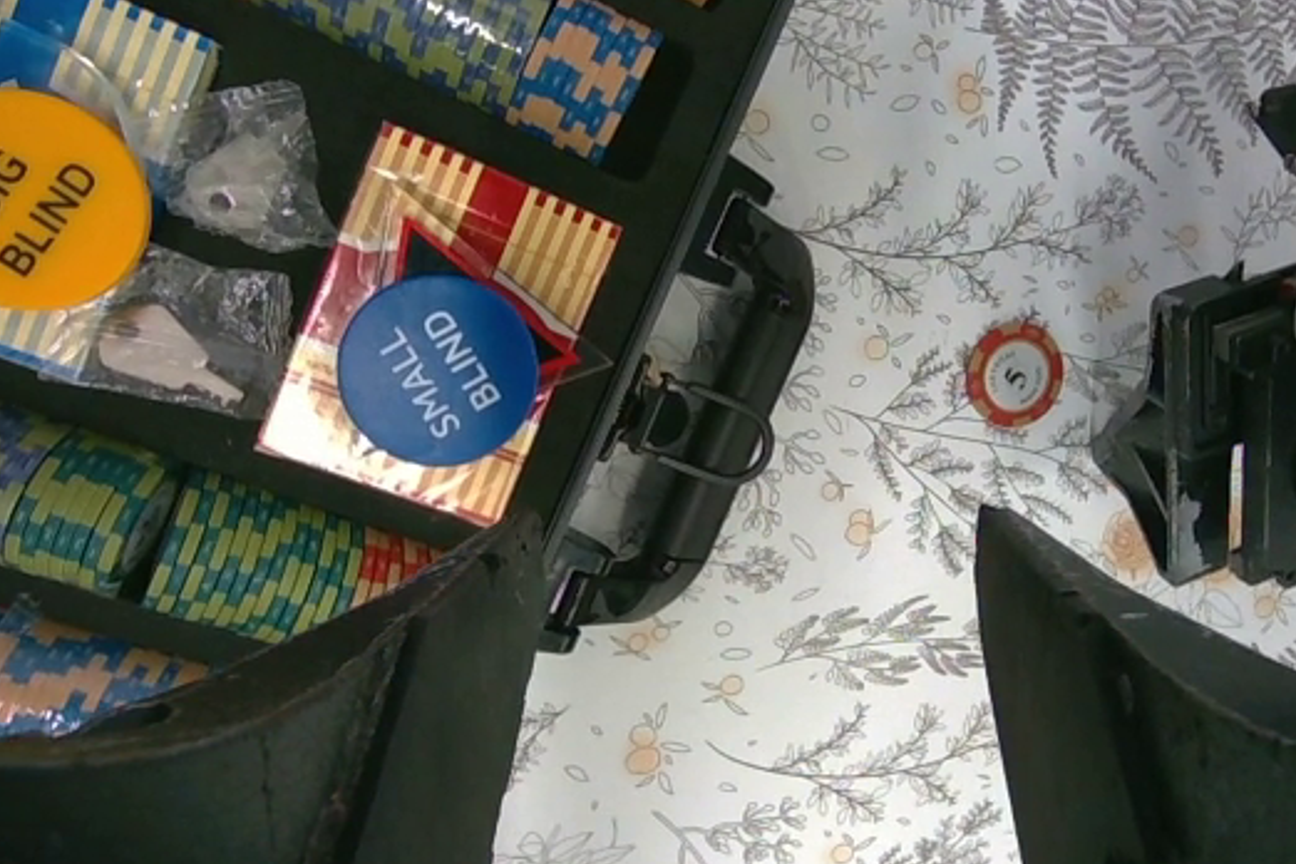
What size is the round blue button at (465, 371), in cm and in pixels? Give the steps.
Real size ≈ 4.8 cm
Opposite edges: (338, 371), (537, 371)
Size in the image = 537 - 338 = 199 px
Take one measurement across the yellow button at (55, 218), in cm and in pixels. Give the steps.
Real size ≈ 4.7 cm
Opposite edges: (55, 98), (55, 309)
Size in the image = 309 - 98 = 211 px
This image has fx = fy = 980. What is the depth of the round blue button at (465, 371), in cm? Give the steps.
Distance = focal length * real size / size in the image = 980 * 4.8 / 199 = 23.6 cm
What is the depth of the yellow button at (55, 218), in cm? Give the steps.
Distance = focal length * real size / size in the image = 980 * 4.7 / 211 = 21.8 cm
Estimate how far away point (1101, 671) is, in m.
0.093
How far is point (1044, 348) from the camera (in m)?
0.367
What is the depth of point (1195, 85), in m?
0.368
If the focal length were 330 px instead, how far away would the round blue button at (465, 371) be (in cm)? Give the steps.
Distance = focal length * real size / size in the image = 330 * 4.8 / 199 = 8.0 cm
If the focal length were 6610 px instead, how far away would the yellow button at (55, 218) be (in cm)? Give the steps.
Distance = focal length * real size / size in the image = 6610 * 4.7 / 211 = 147.2 cm
